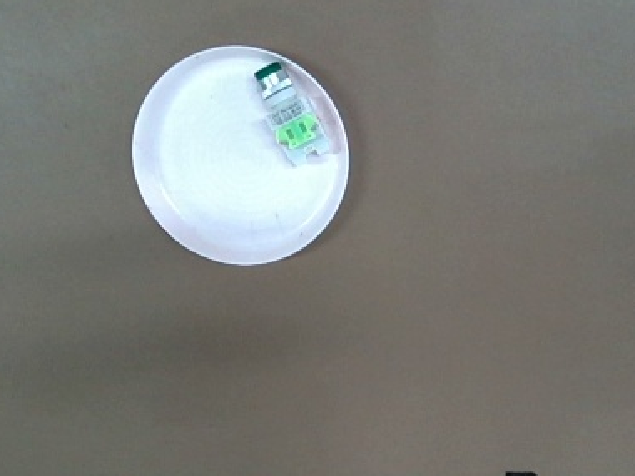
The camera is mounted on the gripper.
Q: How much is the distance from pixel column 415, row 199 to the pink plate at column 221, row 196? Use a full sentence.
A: As the crow flies, pixel column 415, row 199 to the pink plate at column 221, row 196 is 17.0 centimeters.
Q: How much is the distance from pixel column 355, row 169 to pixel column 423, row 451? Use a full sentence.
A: As the crow flies, pixel column 355, row 169 to pixel column 423, row 451 is 27.9 centimeters.
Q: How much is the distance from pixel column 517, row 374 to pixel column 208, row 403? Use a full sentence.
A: As the crow flies, pixel column 517, row 374 to pixel column 208, row 403 is 29.4 centimeters.
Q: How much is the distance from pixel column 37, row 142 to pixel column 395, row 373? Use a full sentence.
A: As the crow flies, pixel column 37, row 142 to pixel column 395, row 373 is 38.2 centimeters.
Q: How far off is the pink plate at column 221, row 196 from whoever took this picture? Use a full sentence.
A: In camera coordinates, the pink plate at column 221, row 196 has a depth of 57.8 centimeters.
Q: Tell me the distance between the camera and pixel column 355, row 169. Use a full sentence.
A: Looking through the camera, pixel column 355, row 169 is about 56.1 centimeters away.
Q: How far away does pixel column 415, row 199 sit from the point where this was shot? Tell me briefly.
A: The depth at pixel column 415, row 199 is 56.1 centimeters.
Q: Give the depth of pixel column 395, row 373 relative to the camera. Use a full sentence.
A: From the lens, pixel column 395, row 373 is about 59.9 centimeters away.
